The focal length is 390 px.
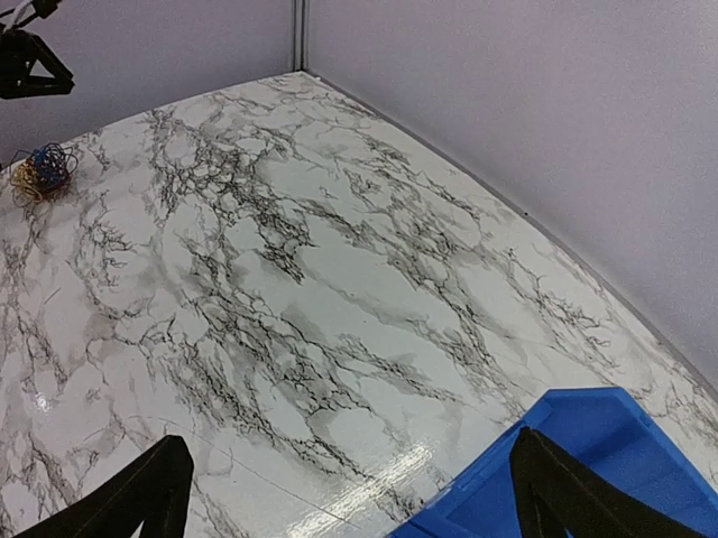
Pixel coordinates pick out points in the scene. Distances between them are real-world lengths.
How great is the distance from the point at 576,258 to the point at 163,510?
0.53 meters

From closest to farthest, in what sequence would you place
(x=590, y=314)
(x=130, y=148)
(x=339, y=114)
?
1. (x=590, y=314)
2. (x=130, y=148)
3. (x=339, y=114)

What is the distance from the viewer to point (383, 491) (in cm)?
26.2

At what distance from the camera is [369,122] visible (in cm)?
65.3

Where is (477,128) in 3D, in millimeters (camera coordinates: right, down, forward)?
(194, -209, 542)

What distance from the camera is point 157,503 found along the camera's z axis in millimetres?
77

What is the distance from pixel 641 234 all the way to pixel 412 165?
1.124 feet

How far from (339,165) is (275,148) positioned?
0.11m

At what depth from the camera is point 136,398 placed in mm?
292

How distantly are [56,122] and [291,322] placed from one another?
68.7 cm

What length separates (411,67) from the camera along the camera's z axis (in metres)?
0.59

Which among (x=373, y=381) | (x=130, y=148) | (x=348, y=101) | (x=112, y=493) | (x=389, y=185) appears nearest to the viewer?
(x=112, y=493)

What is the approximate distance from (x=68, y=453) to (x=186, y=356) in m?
0.15

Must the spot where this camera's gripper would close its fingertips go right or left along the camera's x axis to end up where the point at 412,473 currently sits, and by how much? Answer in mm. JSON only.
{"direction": "right", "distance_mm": 48}

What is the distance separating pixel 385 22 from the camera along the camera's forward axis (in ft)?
1.94

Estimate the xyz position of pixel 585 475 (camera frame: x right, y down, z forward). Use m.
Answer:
(0.051, 0.045, 0.065)

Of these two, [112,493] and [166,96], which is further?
[166,96]

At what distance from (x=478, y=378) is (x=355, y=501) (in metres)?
0.16

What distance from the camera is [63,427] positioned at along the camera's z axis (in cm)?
26.0

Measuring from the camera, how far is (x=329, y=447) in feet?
0.93

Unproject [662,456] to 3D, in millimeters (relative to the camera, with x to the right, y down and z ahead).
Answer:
(214, 130, 181)

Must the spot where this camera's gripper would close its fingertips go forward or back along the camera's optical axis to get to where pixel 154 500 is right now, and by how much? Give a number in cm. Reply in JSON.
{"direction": "back", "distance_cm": 2.0}

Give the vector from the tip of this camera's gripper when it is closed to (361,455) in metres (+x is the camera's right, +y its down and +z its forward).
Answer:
(0.008, 0.098, 0.188)

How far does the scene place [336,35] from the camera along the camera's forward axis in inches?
28.05

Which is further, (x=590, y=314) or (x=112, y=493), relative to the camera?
(x=590, y=314)

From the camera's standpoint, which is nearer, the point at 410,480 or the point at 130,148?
the point at 410,480

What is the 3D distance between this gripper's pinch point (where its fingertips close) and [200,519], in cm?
22.6
